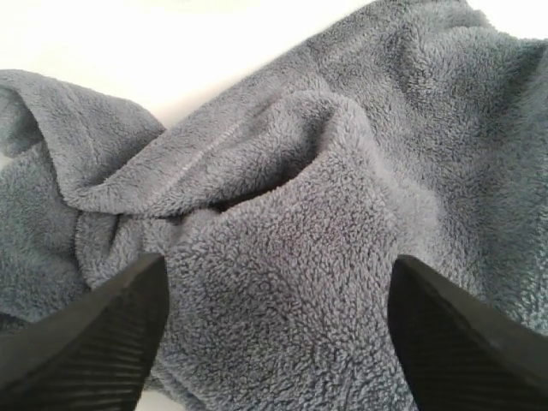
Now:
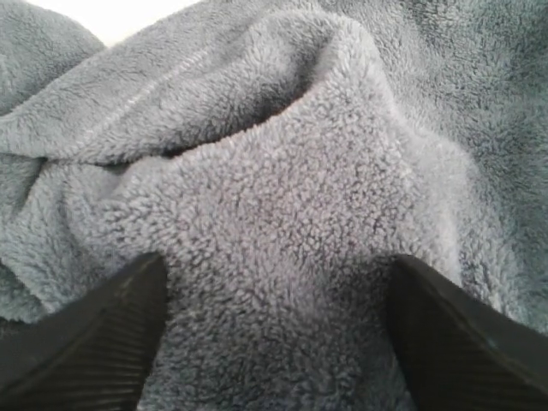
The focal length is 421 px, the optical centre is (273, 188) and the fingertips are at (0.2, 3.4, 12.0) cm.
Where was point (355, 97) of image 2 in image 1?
[349, 163]
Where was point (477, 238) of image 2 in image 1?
[448, 267]
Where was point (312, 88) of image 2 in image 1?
[319, 156]
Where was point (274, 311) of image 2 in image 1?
[293, 325]
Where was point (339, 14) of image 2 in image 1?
[339, 91]
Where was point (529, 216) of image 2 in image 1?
[488, 247]
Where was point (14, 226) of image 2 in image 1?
[107, 267]
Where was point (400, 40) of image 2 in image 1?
[389, 106]
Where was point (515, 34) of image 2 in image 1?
[482, 98]
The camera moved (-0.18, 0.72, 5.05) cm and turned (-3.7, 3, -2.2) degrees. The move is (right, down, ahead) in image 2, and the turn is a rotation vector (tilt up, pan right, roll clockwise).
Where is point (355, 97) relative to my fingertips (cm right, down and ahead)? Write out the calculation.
In image 1: (349, 163)
Lens distortion: small
Without the rotation = (349, 163) rotated by (3.7, -3, 2.2) degrees = (328, 138)
Shift in y = 138 − 97 = 41 px
Pixels from centre = 138 − 188 = -50 px
Depth = (focal length × move down − pixels from centre × move ahead) / shift = (421 × 0.72 − (-50) × 5.05) / 41 = (303.12 − (-252.5)) / 41 = 555.62 / 41 = 13.6 cm
Right of the camera = (x − centre x) × depth / focal length = (355 − 273) × 13.6 / 421 = 2.6 cm
Down from the camera = (y − centre y) × depth / focal length = (97 − 188) × 13.6 / 421 = -2.9 cm
From the fingertips = (right, down, depth) − fingertips = (2.6, -2.9, 13.6) − (0.2, 3.4, 12.0) = (2.4, -6.3, 1.6) cm
Between the fingers? no
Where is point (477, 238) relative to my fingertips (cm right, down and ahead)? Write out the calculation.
In image 1: (448, 267)
Lens distortion: small
Without the rotation = (448, 267) rotated by (3.7, -3, 2.2) degrees = (419, 244)
Shift in x = 419 − 477 = -58 px
Pixels from centre = 419 − 273 = 146 px
Depth = (focal length × move right − pixels from centre × move ahead) / shift = (421 × (-0.18) − 146 × 5.05) / (-58) = (-75.78 − 737.3) / (-58) = -813.08 / (-58) = 14.0 cm
Right of the camera = (x − centre x) × depth / focal length = (477 − 273) × 14.0 / 421 = 6.8 cm
Down from the camera = (y − centre y) × depth / focal length = (238 − 188) × 14.0 / 421 = 1.7 cm
From the fingertips = (right, down, depth) − fingertips = (6.8, 1.7, 14.0) − (0.2, 3.4, 12.0) = (6.6, -1.7, 2.0) cm
Between the fingers? no
